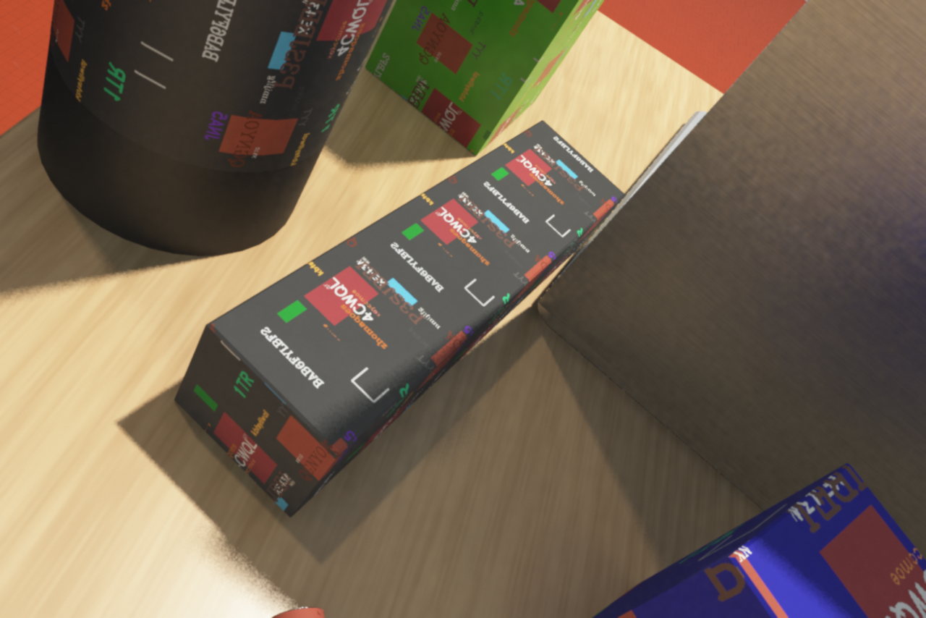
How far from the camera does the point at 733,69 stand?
2.551 metres

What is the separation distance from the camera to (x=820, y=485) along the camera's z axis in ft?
0.643

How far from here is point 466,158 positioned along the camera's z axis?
14.49 inches

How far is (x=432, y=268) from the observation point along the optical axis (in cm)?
25.4

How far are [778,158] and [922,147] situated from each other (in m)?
0.034

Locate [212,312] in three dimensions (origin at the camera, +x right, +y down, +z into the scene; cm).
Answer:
(-7.9, 0.1, 25.5)

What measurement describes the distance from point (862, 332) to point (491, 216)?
12.4 centimetres

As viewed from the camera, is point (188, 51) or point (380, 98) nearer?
point (188, 51)

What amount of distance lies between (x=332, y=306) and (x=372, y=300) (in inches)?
0.53

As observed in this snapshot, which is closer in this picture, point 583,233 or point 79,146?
point 79,146

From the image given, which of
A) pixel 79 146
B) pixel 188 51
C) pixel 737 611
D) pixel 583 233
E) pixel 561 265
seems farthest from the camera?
pixel 561 265

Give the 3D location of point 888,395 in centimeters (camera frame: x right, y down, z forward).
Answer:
(12.8, 2.6, 24.3)

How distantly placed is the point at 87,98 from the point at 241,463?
11.0 centimetres

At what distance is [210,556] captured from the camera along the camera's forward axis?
0.687 ft

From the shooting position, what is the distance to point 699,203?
0.780 ft

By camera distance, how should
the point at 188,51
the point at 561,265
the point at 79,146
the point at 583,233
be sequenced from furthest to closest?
the point at 561,265 > the point at 583,233 > the point at 79,146 > the point at 188,51

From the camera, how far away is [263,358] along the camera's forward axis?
20.5 cm

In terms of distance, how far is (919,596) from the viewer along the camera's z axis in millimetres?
188

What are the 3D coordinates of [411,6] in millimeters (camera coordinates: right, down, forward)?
(-22, -130, 345)

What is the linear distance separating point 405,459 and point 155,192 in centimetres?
11.1

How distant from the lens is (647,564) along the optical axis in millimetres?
276

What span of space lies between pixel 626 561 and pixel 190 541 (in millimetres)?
143

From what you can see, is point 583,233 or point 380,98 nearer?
point 583,233
